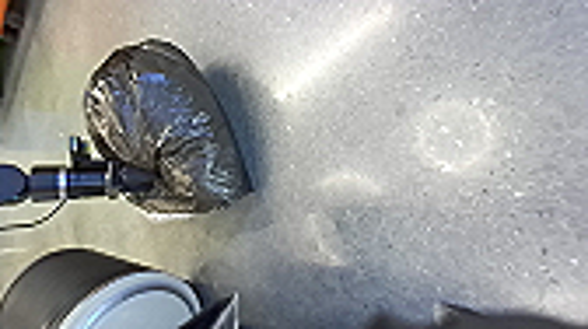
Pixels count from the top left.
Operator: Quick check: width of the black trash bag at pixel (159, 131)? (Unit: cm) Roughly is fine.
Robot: 21 centimeters, roughly.
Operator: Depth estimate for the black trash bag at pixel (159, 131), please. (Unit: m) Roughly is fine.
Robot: 0.51 meters from the camera.
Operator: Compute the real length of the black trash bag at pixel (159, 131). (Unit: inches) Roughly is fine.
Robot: It's 12 inches long.
